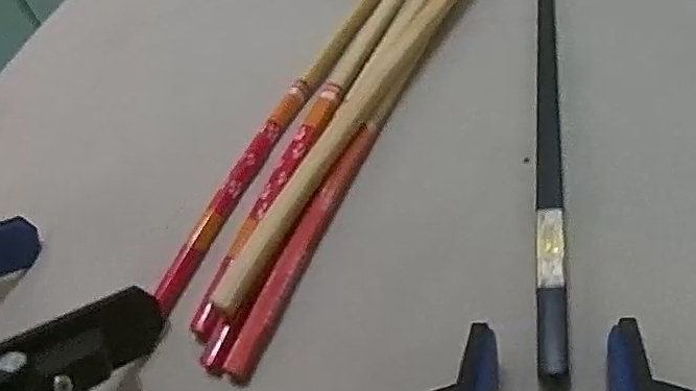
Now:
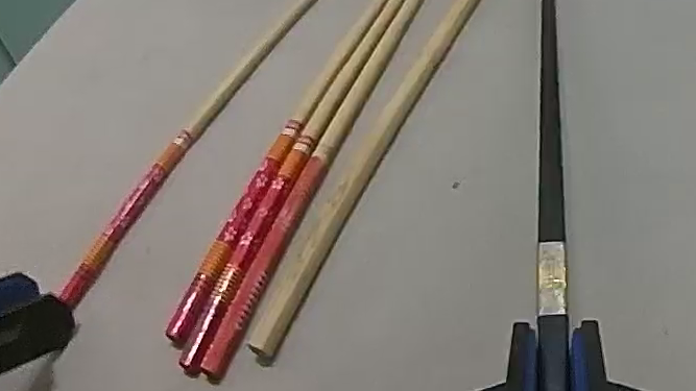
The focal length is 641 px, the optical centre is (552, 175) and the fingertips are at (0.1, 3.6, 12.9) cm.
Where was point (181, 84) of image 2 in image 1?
[211, 46]
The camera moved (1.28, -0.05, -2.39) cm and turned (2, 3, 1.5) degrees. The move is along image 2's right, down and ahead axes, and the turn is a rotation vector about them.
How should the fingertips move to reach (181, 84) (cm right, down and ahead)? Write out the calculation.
Match in image 1: (211, 46)
Lens distortion: too large to triangulate
Estimated depth: about 25.0 cm
Right of the camera: about -16.6 cm
Down from the camera: about -4.0 cm
From the fingertips = (right, down, depth) - fingertips = (-16.6, -4.0, 25.0) - (0.1, 3.6, 12.9) = (-16.7, -7.6, 12.1) cm
If I closed now, would that point be between the fingertips? no
